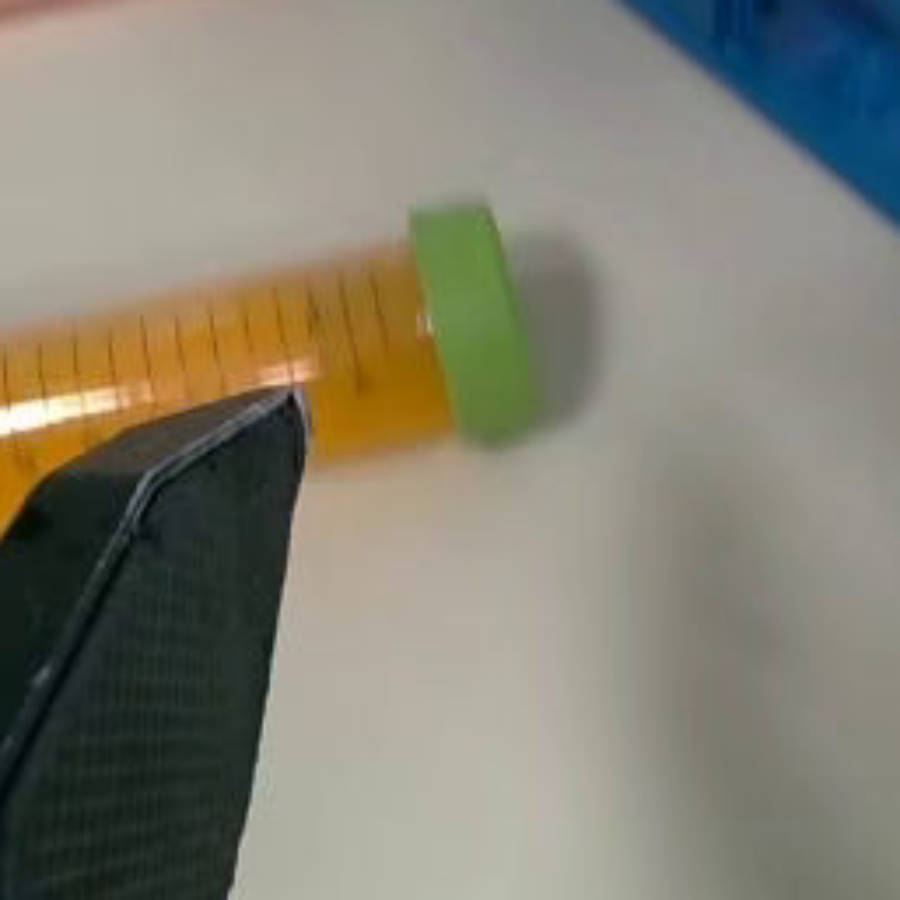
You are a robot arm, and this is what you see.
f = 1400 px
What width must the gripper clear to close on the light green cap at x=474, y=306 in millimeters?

Maybe 12 mm.

